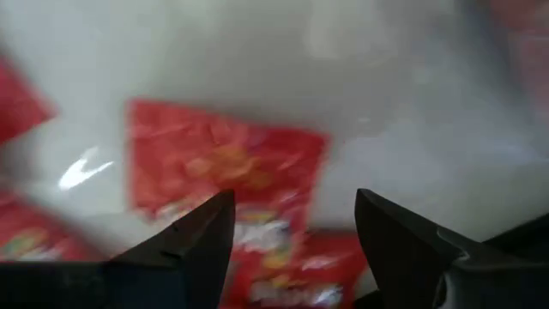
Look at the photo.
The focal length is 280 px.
Tell me whether the small red crinkly candy at pixel <26, 112> sits left of the fingers. Answer yes or no.

Yes

Tell me whether the red packet at pixel <202, 153> sits left of the fingers. Answer yes or no.

Yes

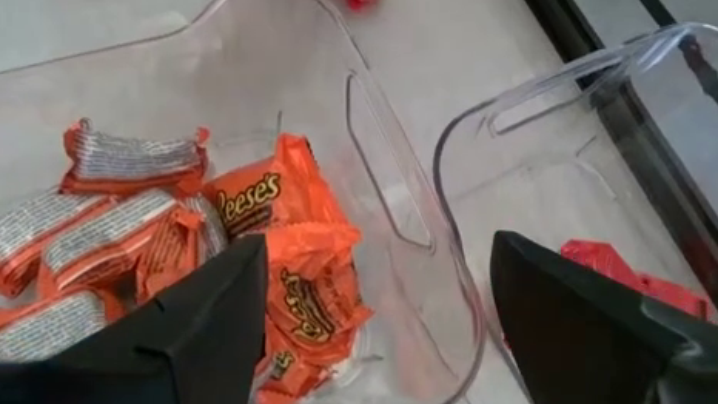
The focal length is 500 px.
Tell me whether the orange candy packet at pixel <120, 165> sits left of the fingers. Answer yes or no.

Yes

